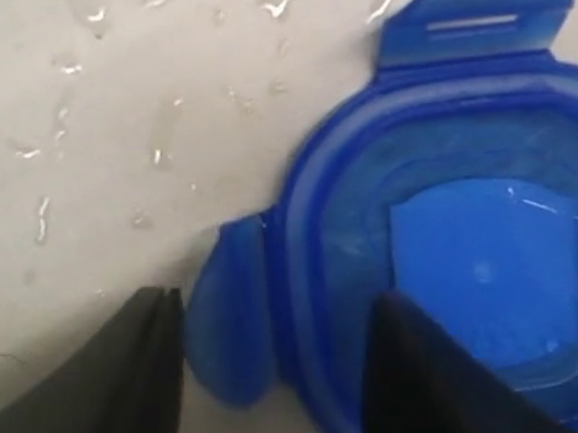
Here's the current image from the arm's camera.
Is distance camera to pixel [426, 225] smaller than 10 centimetres? True or false?
=> False.
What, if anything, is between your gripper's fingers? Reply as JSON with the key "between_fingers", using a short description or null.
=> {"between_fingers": "the tab and edge of a blue plastic lid"}
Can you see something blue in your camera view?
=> Yes, there is.
camera to the blue lid @ [504, 235] distance pls
=> 13.5 centimetres.
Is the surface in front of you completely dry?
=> No, it has water drops on it.
what is distance between pixel [96, 123] and the blue lid @ [504, 235]
=> 8.0 centimetres.
